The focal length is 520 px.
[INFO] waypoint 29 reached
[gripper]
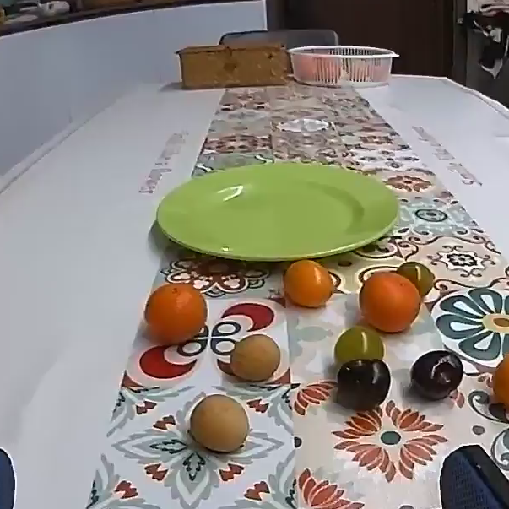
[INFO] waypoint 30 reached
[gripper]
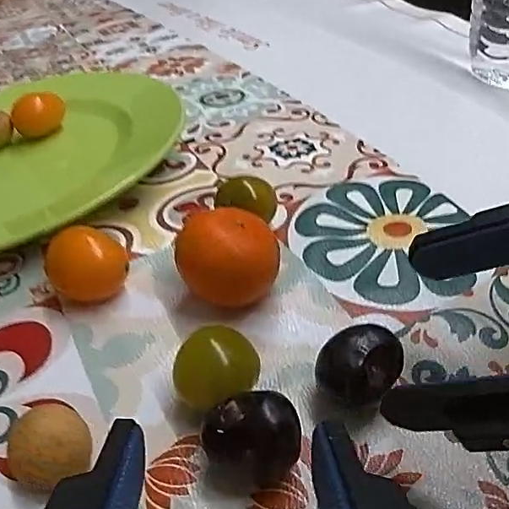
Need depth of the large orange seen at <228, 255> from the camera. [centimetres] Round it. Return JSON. {"estimate_cm": 18}
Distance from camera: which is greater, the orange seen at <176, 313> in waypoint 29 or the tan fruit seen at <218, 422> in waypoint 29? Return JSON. {"estimate": "orange"}
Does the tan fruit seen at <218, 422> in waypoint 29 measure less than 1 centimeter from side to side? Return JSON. {"estimate": false}
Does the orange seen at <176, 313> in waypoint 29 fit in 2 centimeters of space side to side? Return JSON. {"estimate": false}
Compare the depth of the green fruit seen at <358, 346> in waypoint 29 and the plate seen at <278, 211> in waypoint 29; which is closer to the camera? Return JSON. {"estimate": "green fruit"}
